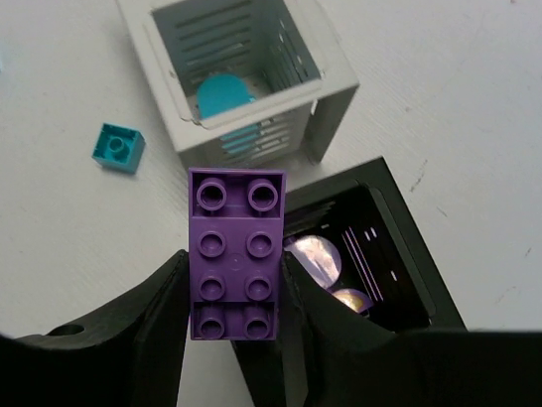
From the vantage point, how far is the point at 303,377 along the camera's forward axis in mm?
76

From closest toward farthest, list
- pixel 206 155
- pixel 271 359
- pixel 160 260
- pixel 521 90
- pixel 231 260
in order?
pixel 231 260 → pixel 271 359 → pixel 206 155 → pixel 160 260 → pixel 521 90

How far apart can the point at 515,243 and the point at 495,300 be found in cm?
5.1

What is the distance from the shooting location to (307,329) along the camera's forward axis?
78 millimetres

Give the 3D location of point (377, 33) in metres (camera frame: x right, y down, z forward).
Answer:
(0.100, -0.160, 0.374)

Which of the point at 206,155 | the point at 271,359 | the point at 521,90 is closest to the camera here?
the point at 271,359

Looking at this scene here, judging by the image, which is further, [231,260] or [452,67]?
[452,67]

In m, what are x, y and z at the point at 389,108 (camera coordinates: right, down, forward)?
(0.106, -0.085, 0.356)

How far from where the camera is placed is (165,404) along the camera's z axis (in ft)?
0.32

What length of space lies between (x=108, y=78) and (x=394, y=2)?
11.03 inches

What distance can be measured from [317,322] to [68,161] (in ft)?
1.05

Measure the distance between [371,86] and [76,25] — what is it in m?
0.28

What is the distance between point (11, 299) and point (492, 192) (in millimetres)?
414

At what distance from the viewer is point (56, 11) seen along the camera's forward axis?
1.208 ft

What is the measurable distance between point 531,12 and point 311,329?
440mm

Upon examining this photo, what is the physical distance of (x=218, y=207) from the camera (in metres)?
0.13

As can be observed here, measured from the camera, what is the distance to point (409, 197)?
337mm

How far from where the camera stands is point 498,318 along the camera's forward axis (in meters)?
0.32

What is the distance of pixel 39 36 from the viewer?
36.1cm

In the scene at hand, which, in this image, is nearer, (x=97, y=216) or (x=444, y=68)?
(x=97, y=216)

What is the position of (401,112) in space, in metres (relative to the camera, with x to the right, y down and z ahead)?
(0.116, -0.081, 0.355)

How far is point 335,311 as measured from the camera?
0.09 meters

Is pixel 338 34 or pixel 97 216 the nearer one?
pixel 97 216
